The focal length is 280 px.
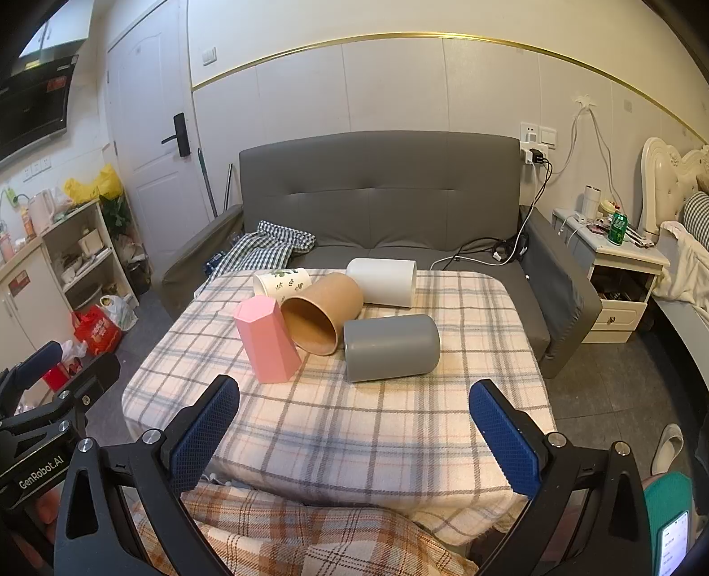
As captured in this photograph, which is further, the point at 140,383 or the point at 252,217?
the point at 252,217

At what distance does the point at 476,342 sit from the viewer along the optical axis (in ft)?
1.12

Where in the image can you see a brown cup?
[322,314]

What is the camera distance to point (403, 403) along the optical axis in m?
0.28

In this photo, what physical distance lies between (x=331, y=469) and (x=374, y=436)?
0.181 ft

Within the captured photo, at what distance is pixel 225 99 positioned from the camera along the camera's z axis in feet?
3.22

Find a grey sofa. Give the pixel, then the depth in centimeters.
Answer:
(378, 199), 99.7 centimeters

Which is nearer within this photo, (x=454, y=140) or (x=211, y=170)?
(x=454, y=140)

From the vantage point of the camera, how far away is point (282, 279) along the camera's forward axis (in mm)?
411

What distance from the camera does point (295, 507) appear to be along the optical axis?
19.2cm

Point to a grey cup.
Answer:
(391, 347)

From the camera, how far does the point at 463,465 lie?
0.679 ft

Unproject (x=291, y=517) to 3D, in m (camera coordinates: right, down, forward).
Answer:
(-0.056, 0.200, 0.176)

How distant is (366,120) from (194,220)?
112.4 cm

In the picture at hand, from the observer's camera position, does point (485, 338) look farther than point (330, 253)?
No

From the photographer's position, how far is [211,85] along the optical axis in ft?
3.09

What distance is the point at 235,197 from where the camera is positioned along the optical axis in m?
1.25

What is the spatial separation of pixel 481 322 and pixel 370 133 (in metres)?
0.84

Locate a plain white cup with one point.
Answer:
(382,282)

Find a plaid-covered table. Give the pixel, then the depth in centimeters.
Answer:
[356,424], 26.3 centimeters

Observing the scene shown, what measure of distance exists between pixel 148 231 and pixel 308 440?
2.01 metres

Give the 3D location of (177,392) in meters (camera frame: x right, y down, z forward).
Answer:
(-0.244, 0.140, 0.303)

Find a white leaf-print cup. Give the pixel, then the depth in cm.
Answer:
(282, 282), 40.8 cm
